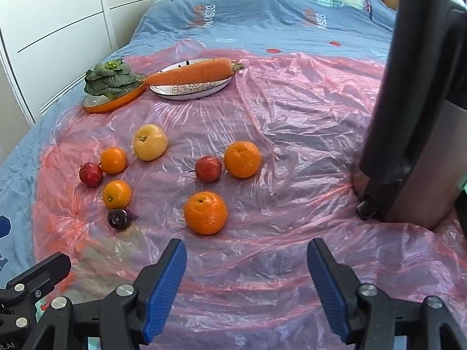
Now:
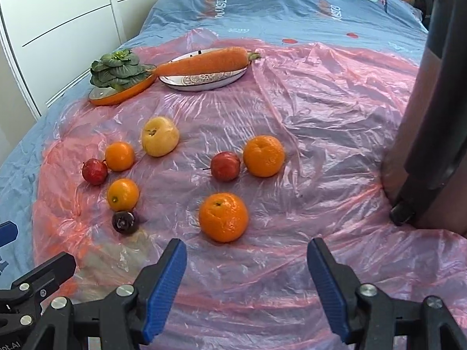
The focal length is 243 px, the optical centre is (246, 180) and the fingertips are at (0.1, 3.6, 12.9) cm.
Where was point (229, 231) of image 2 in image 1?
[210, 225]
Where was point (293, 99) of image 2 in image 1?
[271, 108]
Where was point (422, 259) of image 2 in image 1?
[386, 249]
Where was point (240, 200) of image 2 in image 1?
[220, 198]
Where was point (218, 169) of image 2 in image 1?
[201, 171]
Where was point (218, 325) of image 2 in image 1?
[200, 306]
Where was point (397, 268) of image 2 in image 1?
[362, 256]
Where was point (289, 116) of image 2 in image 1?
[267, 124]
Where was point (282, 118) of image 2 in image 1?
[260, 126]
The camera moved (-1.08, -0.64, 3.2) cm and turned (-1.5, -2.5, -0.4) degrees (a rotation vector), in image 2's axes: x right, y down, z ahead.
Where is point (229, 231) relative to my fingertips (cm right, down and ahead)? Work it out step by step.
In image 1: (210, 225)
Lens distortion: small
With the camera's turn undone = (210, 225) rotated by (1.5, 2.5, 0.4) degrees = (221, 218)
Parallax in y = 218 - 231 = -13 px
Pixels from centre = 218 - 180 = 38 px
Depth = (focal length * move down - pixels from centre * move ahead) / parallax = (243 * (-0.64) - 38 * 3.2) / (-13) = (-155.52 - 121.6) / (-13) = -277.12 / (-13) = 21.3 cm
Right of the camera ≈ -1.5 cm
Down from the camera ≈ 4.7 cm
Offset = (right, down, depth) - fingertips = (-1.5, 4.7, 21.3) - (0.1, 3.6, 12.9) = (-1.6, 1.1, 8.4) cm
Is that point where the fingertips would close? no
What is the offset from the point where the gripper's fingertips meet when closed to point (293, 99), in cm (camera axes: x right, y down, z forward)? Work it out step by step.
In image 1: (271, 108)
Lens distortion: too large to triangulate
Estimated depth ≈ 33.1 cm
Right of the camera ≈ 6.8 cm
Down from the camera ≈ -11.5 cm
Offset = (right, down, depth) - fingertips = (6.8, -11.5, 33.1) - (0.1, 3.6, 12.9) = (6.7, -15.1, 20.2) cm
Is that point where the fingertips would close? no
